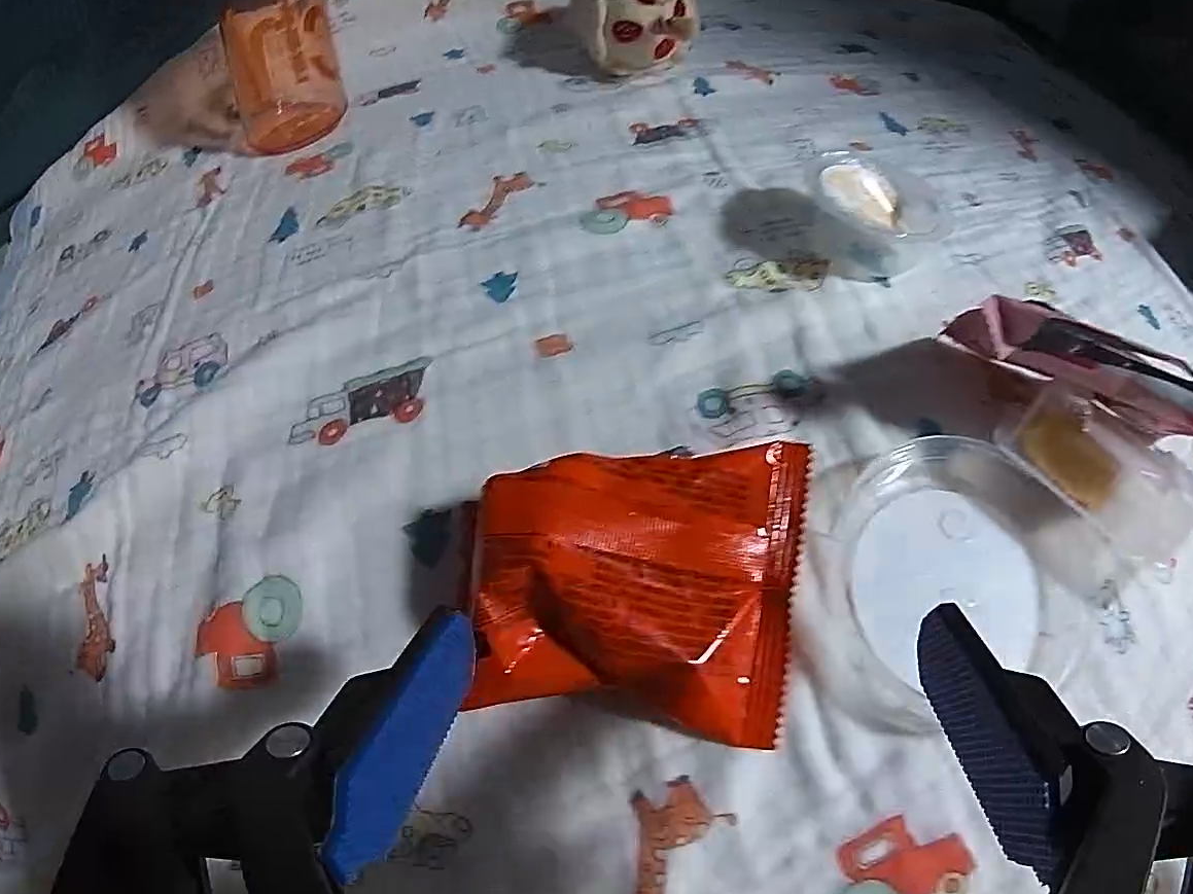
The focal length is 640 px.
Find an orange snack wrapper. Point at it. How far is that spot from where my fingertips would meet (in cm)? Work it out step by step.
Where the fingertips would meet: pixel (689, 607), depth ~ 13.1 cm
Orange snack wrapper: pixel (643, 576), depth ~ 15.5 cm
Forward = object depth - fingertip depth = 15.5 - 13.1 = 2.4 cm
Right of the fingertips ~ -1.1 cm
Down from the fingertips ~ -0.1 cm
Total distance = sqrt(forward**2 + right**2 + down**2) = sqrt(2.4**2 + (-1.1)**2 + (-0.1)**2) = 2.6 cm
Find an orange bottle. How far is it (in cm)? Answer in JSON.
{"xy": [289, 88], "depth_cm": 28.4}
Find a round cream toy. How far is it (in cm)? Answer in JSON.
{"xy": [632, 14], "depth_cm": 33.1}
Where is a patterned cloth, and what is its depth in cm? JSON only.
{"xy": [238, 386], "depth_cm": 20.4}
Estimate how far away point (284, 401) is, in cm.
20.5
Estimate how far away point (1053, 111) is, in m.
0.455
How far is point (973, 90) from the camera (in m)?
0.447
